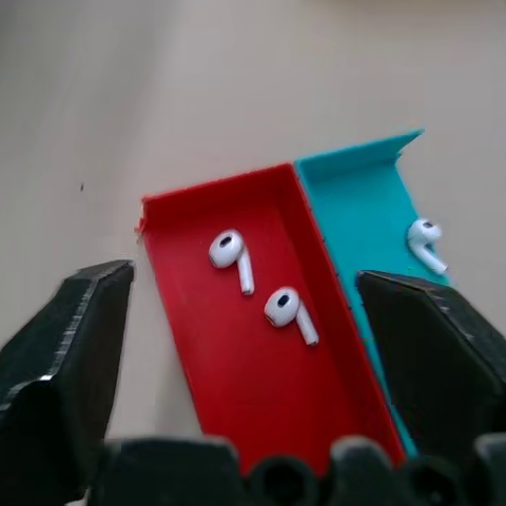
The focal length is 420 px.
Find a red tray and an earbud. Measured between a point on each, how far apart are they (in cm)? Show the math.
Red tray: at (272, 394), depth: about 18.0 cm
Earbud: at (284, 308), depth: about 18.7 cm
Offset in the image plane: about 3.7 cm
Depth offset = 18.7 - 18.0 = 0.7 cm
Straight-line distance = sqrt(offset in the image plane^2 + depth offset^2) = sqrt(3.7^2 + 0.7^2) = 3.8 cm
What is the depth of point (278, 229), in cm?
20.6
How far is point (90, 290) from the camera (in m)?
0.075
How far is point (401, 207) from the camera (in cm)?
21.4
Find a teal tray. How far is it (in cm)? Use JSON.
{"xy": [364, 211], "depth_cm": 21.2}
